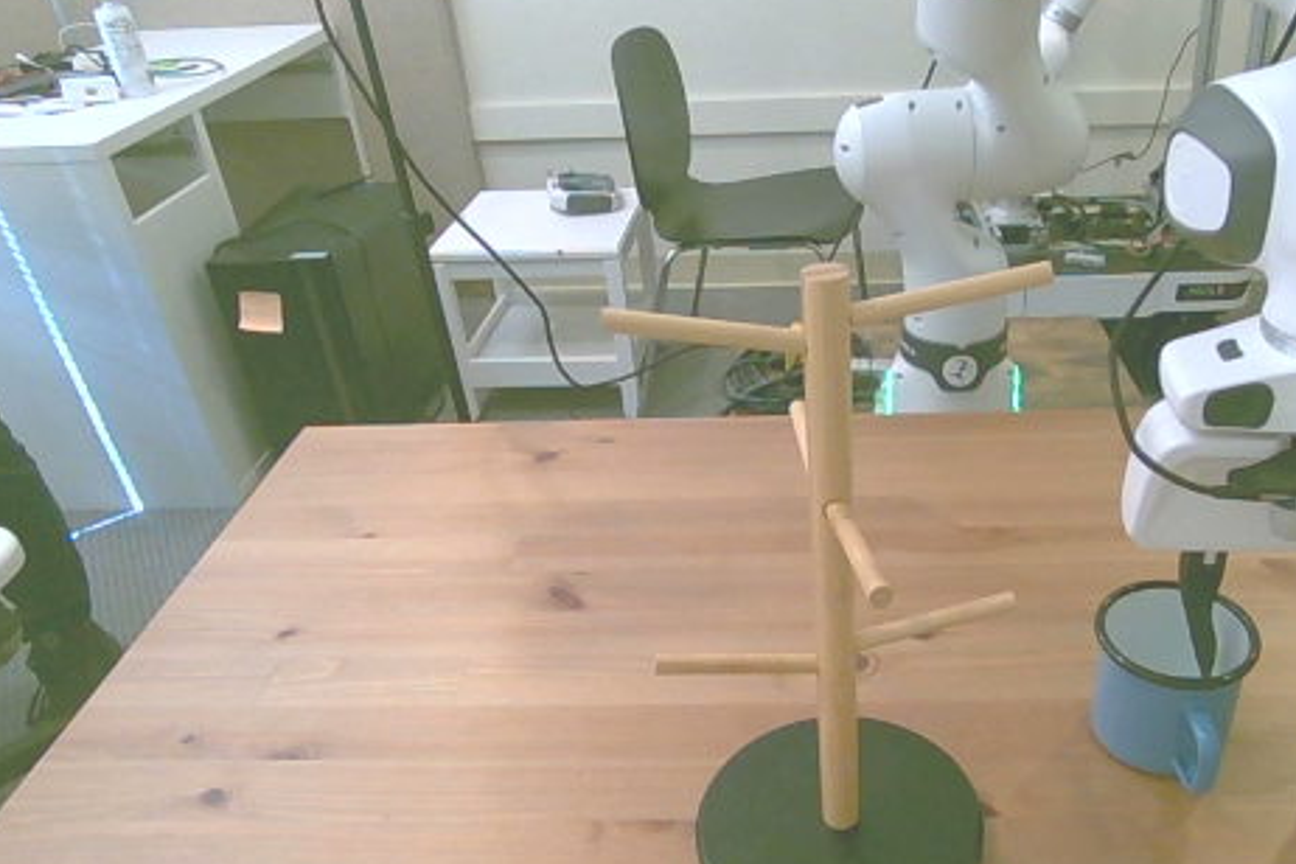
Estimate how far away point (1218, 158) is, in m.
0.531
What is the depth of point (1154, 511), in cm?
57.5
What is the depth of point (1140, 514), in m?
0.575
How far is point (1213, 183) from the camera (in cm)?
53.8
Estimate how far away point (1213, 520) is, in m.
0.574
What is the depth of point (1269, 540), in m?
0.576
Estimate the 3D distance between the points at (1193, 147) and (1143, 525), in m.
0.194
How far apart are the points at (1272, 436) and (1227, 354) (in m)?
0.045
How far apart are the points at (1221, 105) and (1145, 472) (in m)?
0.184
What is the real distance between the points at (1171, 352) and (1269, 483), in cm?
8.3
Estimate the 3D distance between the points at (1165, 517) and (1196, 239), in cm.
14.4
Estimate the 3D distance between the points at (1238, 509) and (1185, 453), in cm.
4.6
